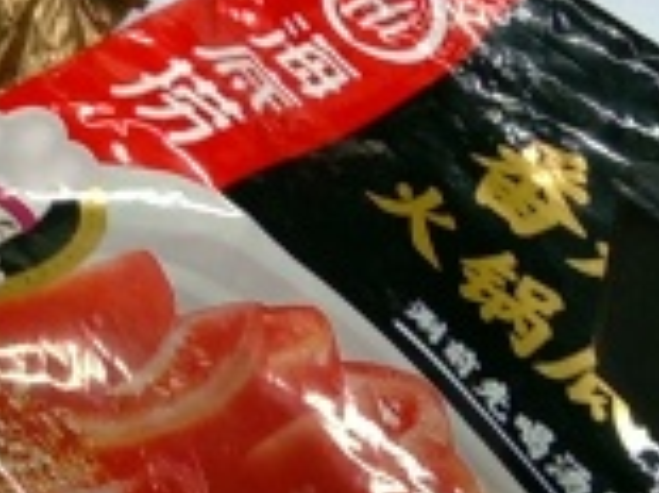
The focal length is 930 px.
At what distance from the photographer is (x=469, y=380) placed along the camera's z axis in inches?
5.90

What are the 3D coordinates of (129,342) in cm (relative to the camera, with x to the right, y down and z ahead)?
(-2.7, 1.3, 12.3)

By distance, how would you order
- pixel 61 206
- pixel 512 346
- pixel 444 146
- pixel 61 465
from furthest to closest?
pixel 444 146, pixel 512 346, pixel 61 206, pixel 61 465

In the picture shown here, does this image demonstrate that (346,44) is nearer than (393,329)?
No

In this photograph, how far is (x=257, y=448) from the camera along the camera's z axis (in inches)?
4.94

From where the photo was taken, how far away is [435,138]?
0.184m

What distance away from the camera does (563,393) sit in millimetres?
157

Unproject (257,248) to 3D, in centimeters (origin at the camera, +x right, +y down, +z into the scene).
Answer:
(-1.1, 0.0, 14.0)

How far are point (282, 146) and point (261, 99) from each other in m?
0.012

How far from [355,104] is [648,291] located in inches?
3.81

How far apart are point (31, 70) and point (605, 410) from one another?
0.111 meters

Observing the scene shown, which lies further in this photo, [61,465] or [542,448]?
[542,448]

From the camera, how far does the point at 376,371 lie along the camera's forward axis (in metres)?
0.139

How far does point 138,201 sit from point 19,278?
0.076ft

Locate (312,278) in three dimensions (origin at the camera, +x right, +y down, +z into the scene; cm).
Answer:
(-0.3, 0.5, 14.2)

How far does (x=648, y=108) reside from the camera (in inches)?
7.58

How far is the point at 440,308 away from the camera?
15.6 cm

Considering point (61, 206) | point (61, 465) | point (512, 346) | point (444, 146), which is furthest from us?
point (444, 146)

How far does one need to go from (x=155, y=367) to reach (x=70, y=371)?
12mm

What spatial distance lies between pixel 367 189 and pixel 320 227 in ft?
0.060

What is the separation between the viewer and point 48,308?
121 millimetres

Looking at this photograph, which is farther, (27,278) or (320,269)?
(320,269)

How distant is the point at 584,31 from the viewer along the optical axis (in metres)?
0.198
